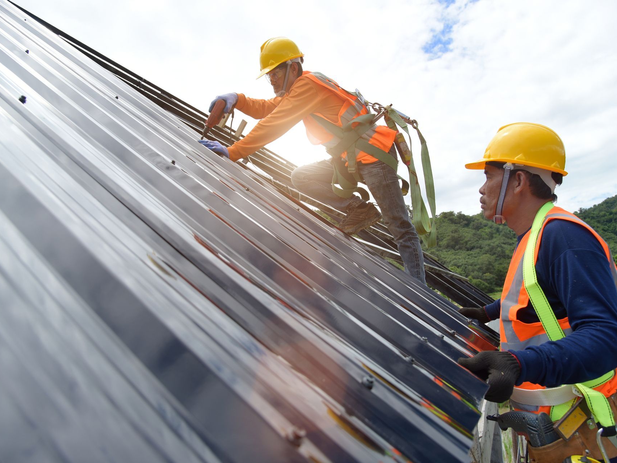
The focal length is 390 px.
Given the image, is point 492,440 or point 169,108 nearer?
point 492,440

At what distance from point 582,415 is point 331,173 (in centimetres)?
357

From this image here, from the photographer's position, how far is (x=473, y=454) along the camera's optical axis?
8.62ft

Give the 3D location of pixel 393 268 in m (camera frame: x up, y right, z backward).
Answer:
(-0.46, 1.06, -4.92)

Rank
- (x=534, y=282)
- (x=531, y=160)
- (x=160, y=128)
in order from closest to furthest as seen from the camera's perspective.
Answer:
(x=534, y=282) → (x=531, y=160) → (x=160, y=128)

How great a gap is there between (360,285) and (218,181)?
1210 millimetres

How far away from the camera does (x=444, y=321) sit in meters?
3.01

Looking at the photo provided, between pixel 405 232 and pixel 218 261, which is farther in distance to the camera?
pixel 405 232

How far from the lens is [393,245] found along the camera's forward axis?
7485 mm

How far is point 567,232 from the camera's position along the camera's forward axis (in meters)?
2.00

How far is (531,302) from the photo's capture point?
6.84 feet

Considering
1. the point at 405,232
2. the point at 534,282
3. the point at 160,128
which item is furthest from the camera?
the point at 405,232

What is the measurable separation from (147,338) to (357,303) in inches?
58.7

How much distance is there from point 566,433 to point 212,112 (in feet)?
14.6

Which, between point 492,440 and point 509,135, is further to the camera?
point 492,440

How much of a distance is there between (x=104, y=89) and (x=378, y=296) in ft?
10.4

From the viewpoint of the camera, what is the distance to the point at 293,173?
5.25m

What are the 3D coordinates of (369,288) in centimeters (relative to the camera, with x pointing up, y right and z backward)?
(-40, 42, -273)

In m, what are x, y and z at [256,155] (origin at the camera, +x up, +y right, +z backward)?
(1.49, -1.03, -7.75)

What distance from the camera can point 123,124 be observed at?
265 cm

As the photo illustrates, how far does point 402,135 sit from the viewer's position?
440cm

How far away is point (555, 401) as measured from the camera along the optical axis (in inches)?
82.8

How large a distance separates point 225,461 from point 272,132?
369 cm
